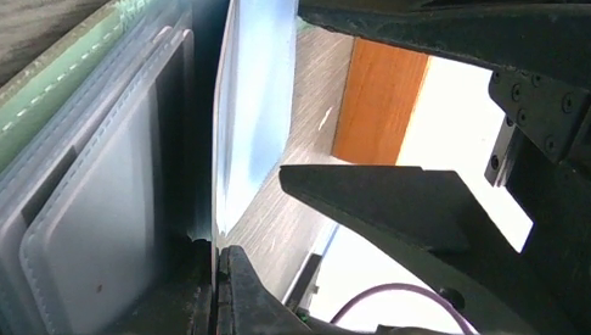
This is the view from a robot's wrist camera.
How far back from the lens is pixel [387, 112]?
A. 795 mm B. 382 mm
B
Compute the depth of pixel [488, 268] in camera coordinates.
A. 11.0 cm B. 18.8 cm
B
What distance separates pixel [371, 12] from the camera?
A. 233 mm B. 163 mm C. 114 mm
B
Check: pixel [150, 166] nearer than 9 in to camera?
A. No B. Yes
B
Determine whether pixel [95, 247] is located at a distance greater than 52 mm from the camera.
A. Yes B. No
A
